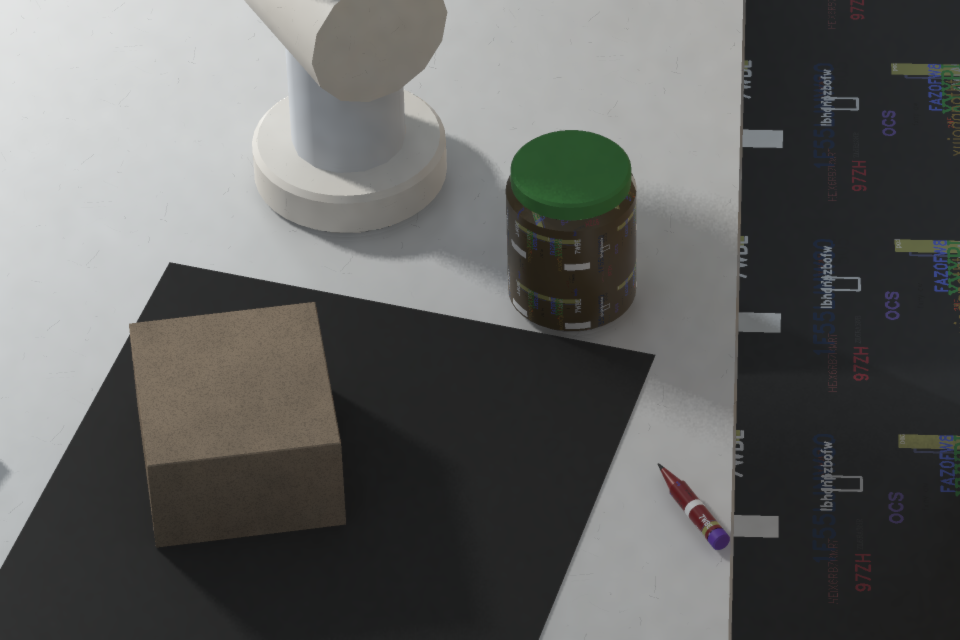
From the lens, the marker @ (x=695, y=510) is about 273 cm away.
The camera sees the box @ (x=237, y=424) at a depth of 270 cm.
The estimated depth of the jar @ (x=571, y=231) from the camera is 281 cm.
The vector from the box @ (x=237, y=424) to the jar @ (x=571, y=231) has a length of 28 cm.
For the spot at (x=789, y=141) versus the spot at (x=184, y=277), the deeper object is the spot at (x=789, y=141).
The distance between the lens and the spot at (x=510, y=100) is 307 cm.
